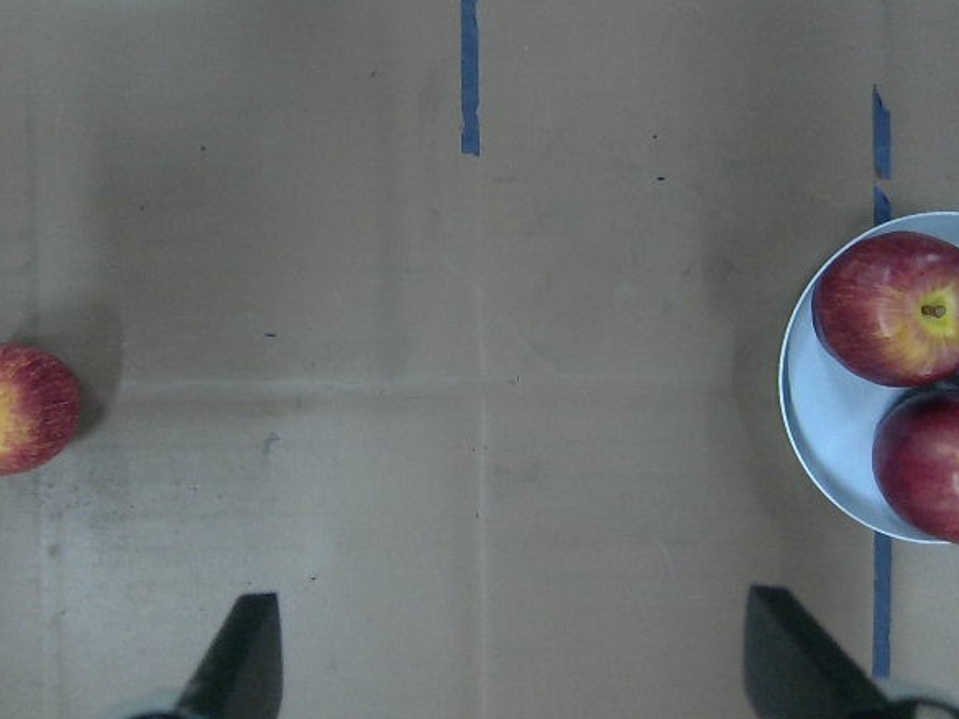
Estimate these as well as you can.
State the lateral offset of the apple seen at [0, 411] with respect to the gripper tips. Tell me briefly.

24.1 cm left, roughly.

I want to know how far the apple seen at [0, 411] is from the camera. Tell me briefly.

About 38.2 cm.

